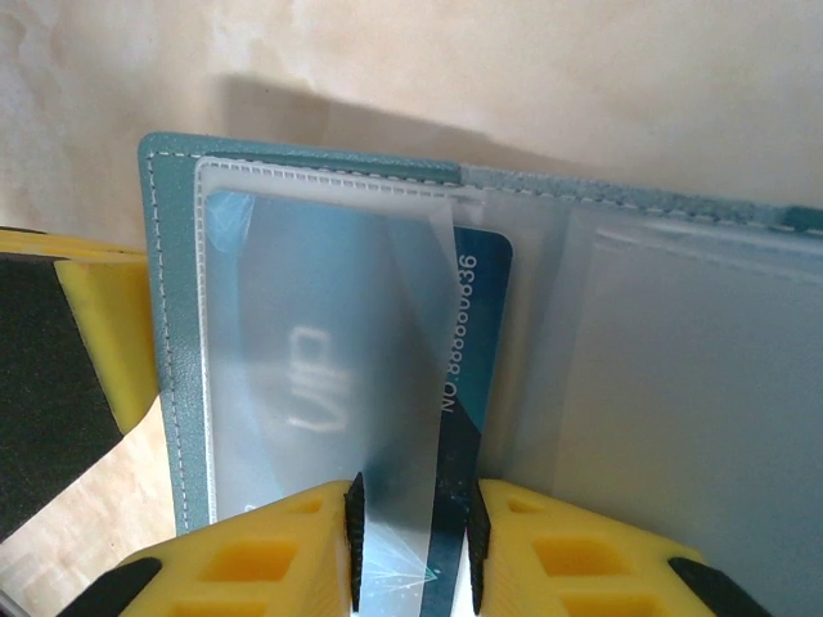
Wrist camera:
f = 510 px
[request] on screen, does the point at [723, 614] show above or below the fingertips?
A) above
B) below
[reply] B)
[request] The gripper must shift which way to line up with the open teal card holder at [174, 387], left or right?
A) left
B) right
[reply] A)
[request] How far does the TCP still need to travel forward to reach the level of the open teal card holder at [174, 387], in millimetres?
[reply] 19mm
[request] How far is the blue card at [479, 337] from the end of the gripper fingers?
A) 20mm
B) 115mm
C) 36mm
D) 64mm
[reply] C)
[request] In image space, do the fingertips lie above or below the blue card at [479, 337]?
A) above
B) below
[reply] B)
